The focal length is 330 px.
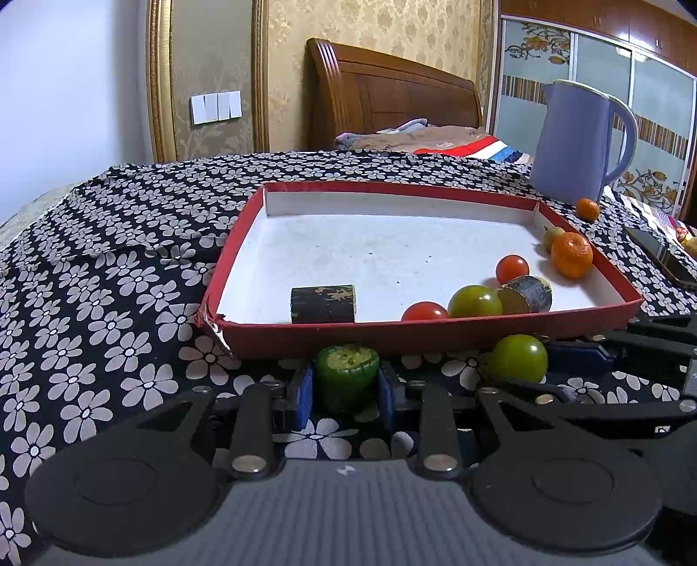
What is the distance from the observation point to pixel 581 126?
0.406 metres

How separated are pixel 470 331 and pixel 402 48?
184.6cm

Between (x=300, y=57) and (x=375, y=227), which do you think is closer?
(x=375, y=227)

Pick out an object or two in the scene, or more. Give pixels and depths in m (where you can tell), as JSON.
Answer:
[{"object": "red tray", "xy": [435, 337], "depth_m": 0.166}, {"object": "dark phone-like slab", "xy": [662, 257]}, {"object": "purple kettle", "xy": [574, 144], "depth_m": 0.428}, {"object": "small mandarin", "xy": [587, 209], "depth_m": 0.403}]

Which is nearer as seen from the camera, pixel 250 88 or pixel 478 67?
pixel 250 88

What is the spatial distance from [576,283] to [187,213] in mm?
427

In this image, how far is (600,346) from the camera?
4.88 inches

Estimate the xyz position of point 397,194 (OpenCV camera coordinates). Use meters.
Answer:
(0.053, -0.096, 0.319)

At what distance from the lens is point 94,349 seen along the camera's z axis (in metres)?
0.167

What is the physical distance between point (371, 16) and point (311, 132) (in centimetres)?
73.0

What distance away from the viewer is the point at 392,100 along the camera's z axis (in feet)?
4.466

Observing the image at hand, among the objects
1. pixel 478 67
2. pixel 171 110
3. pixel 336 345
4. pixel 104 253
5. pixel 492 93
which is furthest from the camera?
pixel 492 93

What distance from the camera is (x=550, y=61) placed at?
2217mm

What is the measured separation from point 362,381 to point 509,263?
0.159 m

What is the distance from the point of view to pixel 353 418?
0.486 feet

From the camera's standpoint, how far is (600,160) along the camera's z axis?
42.3 cm

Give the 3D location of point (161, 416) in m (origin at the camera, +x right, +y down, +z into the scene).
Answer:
(-0.052, 0.036, 0.076)

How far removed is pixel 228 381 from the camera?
16.1cm
